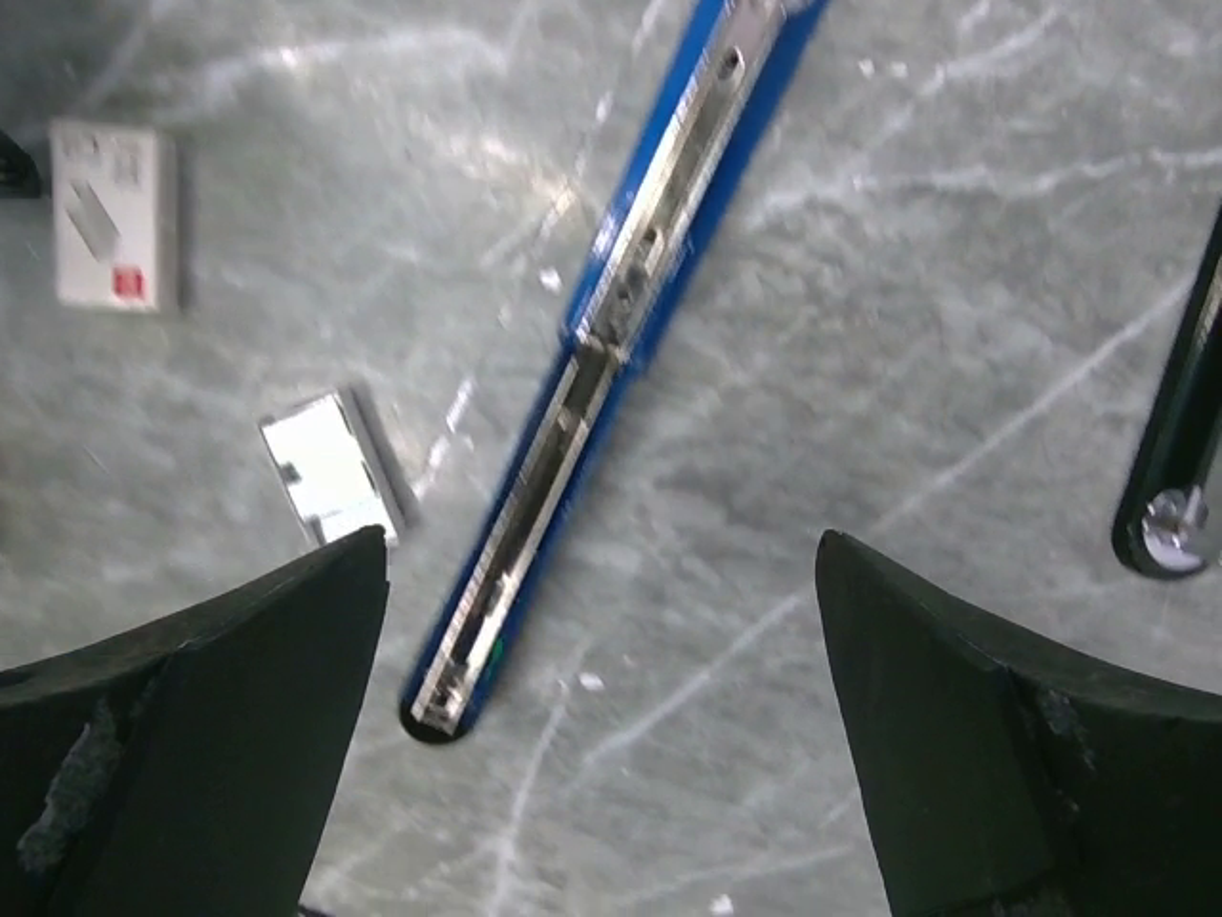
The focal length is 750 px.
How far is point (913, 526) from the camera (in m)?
0.265
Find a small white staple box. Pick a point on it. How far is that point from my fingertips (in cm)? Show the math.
Where the fingertips would meet: at (598, 547), depth ≈ 14.9 cm
Small white staple box: at (111, 172), depth ≈ 22.6 cm
Forward = object depth - fingertip depth = 22.6 - 14.9 = 7.7 cm
Right of the fingertips ≈ -15.1 cm
Down from the fingertips ≈ -10.4 cm
Distance = √(forward² + right² + down²) = √(7.7² + (-15.1)² + (-10.4)²) = 19.9 cm
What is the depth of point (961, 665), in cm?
8.3
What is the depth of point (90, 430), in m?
0.255
